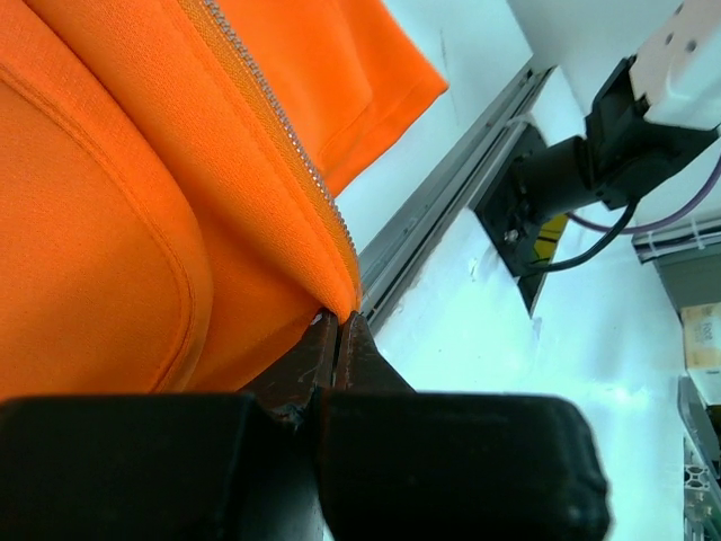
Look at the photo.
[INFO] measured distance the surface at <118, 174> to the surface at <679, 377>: 0.768 m
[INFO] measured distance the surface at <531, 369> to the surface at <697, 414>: 0.452 m
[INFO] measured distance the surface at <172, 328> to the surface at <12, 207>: 0.054 m
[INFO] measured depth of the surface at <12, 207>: 0.119 m
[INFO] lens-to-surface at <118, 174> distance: 0.127 m
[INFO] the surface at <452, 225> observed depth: 0.322 m
